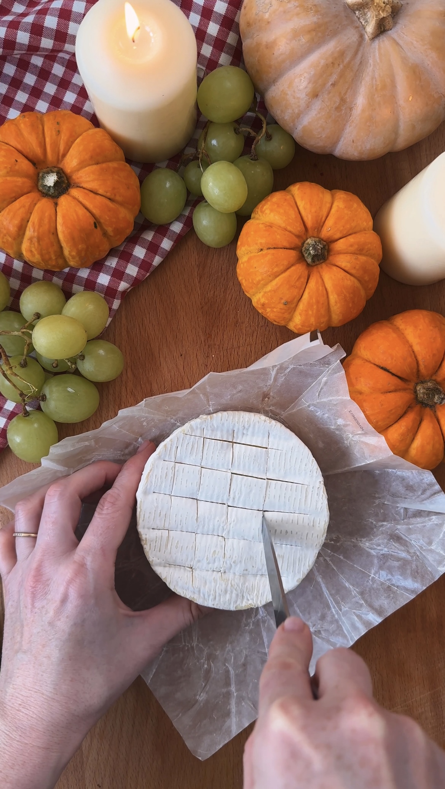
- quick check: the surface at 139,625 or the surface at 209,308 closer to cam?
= surface at 139,625
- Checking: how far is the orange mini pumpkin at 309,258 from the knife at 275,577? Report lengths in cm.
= 17.6
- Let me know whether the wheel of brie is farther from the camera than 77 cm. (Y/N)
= N
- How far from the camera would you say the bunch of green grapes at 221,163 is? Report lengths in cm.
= 39.6
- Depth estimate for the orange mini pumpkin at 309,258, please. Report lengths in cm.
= 39.1
